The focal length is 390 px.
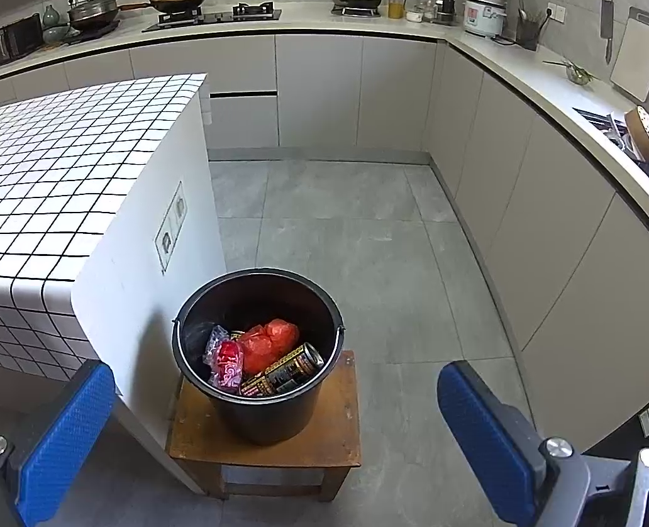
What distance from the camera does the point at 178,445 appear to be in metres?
0.61

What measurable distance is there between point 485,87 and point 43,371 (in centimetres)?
160.6

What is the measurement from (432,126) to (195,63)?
50.69 inches

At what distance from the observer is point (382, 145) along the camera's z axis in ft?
6.79

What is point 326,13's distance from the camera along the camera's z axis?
1.78 metres

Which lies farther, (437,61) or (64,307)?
(437,61)

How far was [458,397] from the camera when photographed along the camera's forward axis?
103mm

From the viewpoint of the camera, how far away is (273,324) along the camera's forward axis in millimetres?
624

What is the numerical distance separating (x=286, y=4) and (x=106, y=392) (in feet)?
7.93

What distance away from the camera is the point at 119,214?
40.7cm

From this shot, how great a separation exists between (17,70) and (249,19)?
4.575 feet

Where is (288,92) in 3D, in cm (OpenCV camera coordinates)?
(-16.4, -86.8, 182.5)

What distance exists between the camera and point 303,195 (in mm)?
1888

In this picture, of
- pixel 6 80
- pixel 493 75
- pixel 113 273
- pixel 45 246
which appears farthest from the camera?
pixel 6 80

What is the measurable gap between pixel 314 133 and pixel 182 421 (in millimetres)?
1705

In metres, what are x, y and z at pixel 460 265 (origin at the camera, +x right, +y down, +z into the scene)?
(0.584, 0.012, 1.595)

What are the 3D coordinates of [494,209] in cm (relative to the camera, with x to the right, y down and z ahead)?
(66.2, -20.0, 138.7)

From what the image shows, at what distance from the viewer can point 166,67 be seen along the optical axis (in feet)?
5.45

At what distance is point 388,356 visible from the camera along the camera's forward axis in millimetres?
1266

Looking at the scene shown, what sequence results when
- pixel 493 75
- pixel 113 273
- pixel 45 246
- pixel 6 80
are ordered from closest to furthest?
1. pixel 45 246
2. pixel 113 273
3. pixel 493 75
4. pixel 6 80

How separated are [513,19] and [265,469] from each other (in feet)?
8.13

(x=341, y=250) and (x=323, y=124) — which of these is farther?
(x=323, y=124)

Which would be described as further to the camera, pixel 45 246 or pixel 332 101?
pixel 332 101
